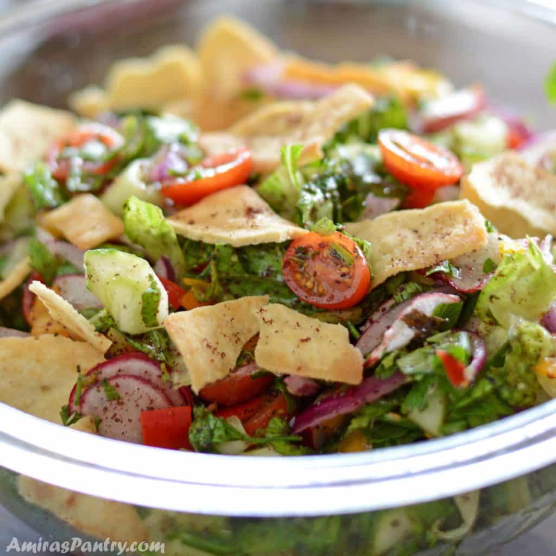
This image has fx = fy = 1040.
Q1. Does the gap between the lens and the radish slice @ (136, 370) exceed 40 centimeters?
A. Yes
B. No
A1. B.

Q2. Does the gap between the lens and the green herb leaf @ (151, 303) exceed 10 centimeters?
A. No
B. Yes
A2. B.

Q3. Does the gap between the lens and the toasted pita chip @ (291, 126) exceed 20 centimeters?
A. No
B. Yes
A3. B.

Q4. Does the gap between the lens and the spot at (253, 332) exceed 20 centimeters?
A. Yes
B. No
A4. A.

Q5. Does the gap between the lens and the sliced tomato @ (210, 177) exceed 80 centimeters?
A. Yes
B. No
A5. B.

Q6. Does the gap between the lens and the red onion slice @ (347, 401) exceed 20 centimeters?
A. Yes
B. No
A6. A.

